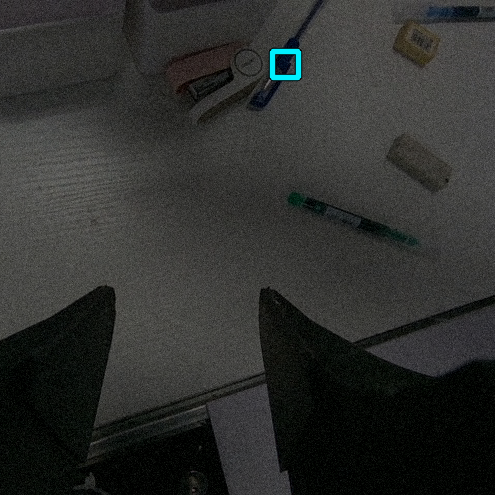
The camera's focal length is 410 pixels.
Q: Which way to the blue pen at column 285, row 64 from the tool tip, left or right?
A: right
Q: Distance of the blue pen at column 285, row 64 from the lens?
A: ~31.1 cm
